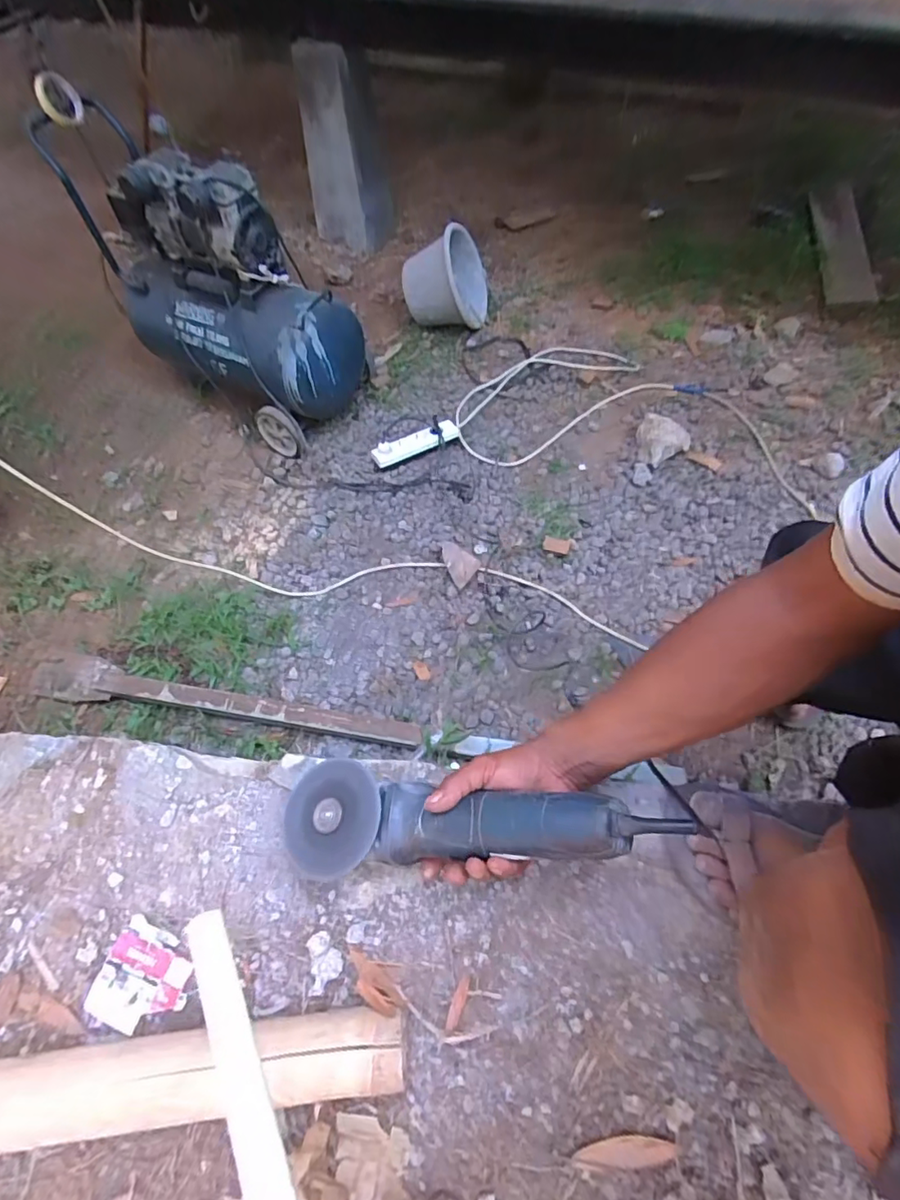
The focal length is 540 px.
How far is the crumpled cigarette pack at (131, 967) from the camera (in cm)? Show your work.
Opposite edges: (168, 932), (119, 1034)
True size ≈ 10.1 cm
Apparent size = √((168 − 119)² + (1034 − 932)²) = 113 px
Depth = focal length × true size / apparent size = 540 × 10.1 / 113 = 48.3 cm
